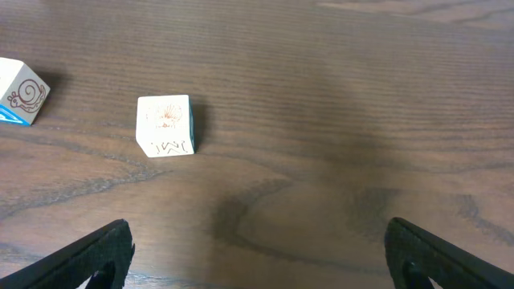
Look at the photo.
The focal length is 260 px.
- What's the sideways correction so the jaws line up with the block at pixel (x=24, y=89)?
- Maybe 14.3cm to the left.
- What is the depth value of the block at pixel (x=24, y=89)?
- Around 16.0cm.
- Please tell me if, in the camera image, the end effector must shift up or down to be aimed at the block at pixel (x=24, y=89).
- Up, toward the block at pixel (x=24, y=89).
